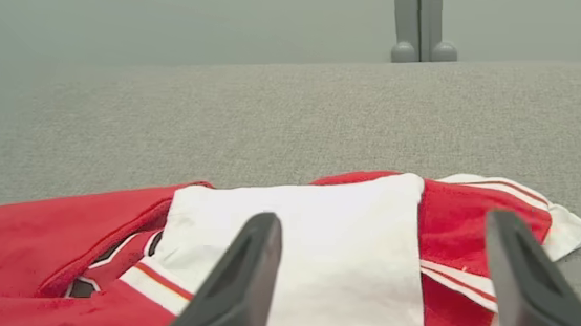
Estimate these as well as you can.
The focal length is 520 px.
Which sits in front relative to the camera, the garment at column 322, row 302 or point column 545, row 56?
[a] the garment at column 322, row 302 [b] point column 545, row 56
a

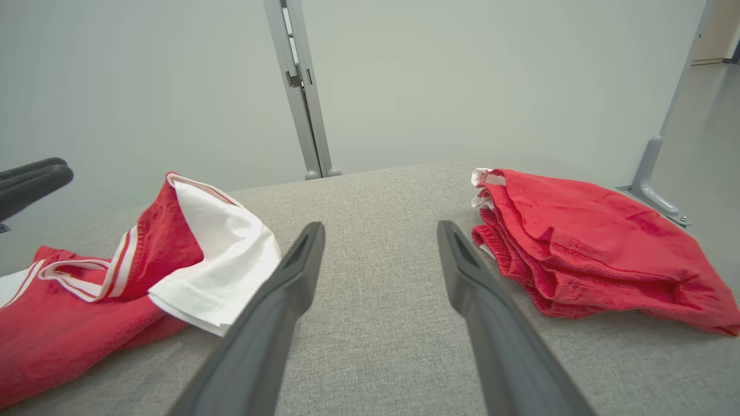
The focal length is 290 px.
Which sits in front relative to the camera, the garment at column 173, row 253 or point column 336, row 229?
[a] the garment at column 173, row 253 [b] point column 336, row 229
a

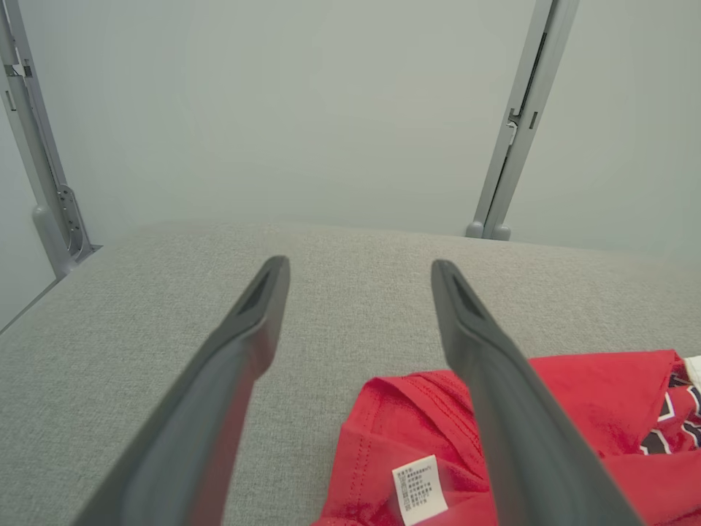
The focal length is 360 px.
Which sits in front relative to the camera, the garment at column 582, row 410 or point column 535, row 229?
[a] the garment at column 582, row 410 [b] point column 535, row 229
a

